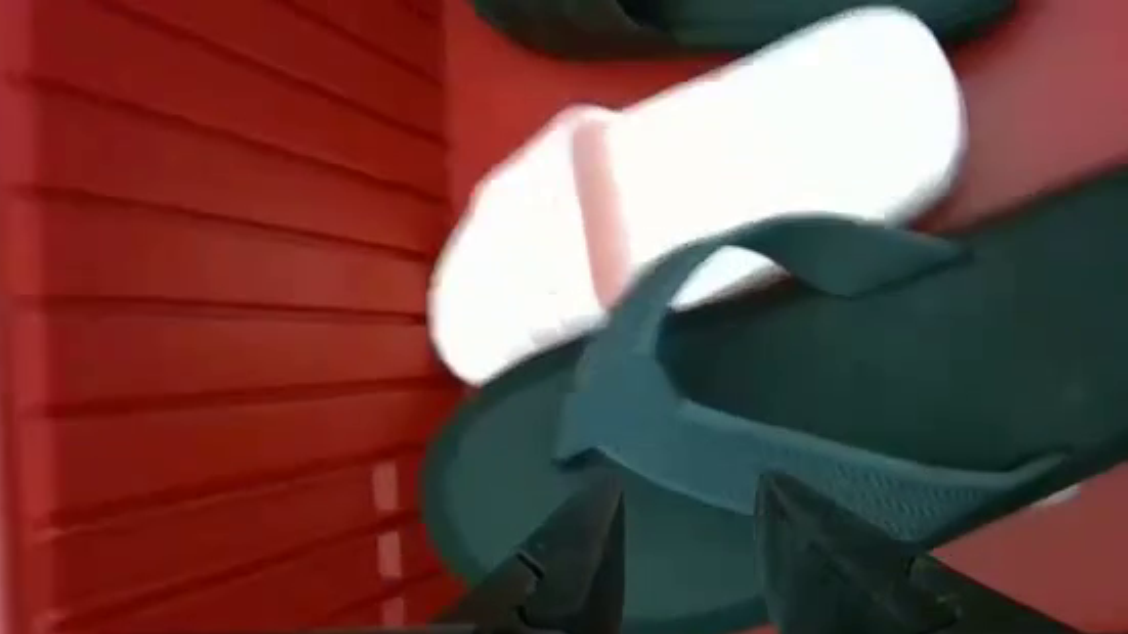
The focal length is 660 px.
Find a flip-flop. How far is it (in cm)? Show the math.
Position in the image: (983, 358)
Endpoints: (790, 219), (934, 545)
Span in pixels = sqrt((934 - 790)**2 + (545 - 219)**2) = 356 px
Actual span ~ 10.2 cm
Distance = focal length * actual span / span in pixels = 660 * 10.2 / 356 = 18.9 cm
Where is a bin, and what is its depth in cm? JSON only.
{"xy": [234, 150], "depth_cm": 24.4}
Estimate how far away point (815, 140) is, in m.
0.233
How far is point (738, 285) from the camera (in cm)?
24.2
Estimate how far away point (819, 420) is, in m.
0.207
